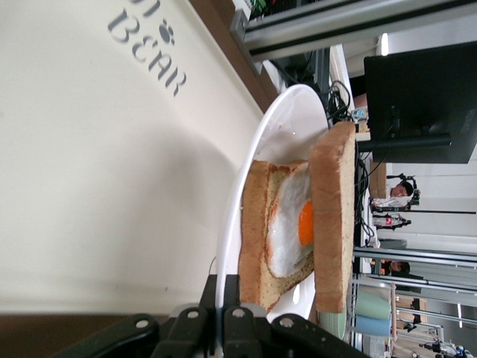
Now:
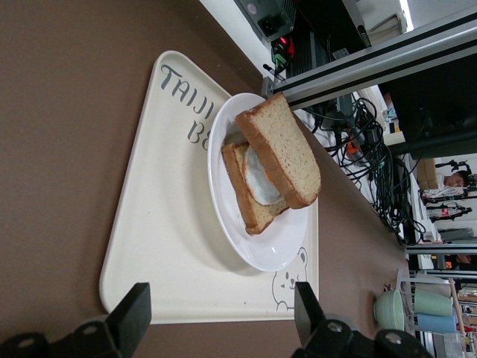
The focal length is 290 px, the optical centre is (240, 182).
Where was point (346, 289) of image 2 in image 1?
hidden
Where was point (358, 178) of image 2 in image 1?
hidden
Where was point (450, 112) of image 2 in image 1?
[419, 115]
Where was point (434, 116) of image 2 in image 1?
[403, 118]
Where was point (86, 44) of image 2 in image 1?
out of view
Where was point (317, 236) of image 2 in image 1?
hidden
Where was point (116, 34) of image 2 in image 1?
out of view
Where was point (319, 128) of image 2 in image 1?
hidden
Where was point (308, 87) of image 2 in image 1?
[290, 28]
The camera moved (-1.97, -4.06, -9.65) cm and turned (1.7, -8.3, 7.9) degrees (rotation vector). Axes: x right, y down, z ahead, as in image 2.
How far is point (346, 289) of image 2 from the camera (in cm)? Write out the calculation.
In image 1: hidden, so can't triangulate
Estimated depth ≈ 63.3 cm
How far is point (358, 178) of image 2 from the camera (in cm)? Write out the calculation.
In image 1: hidden, so can't triangulate
Estimated depth ≈ 80.9 cm
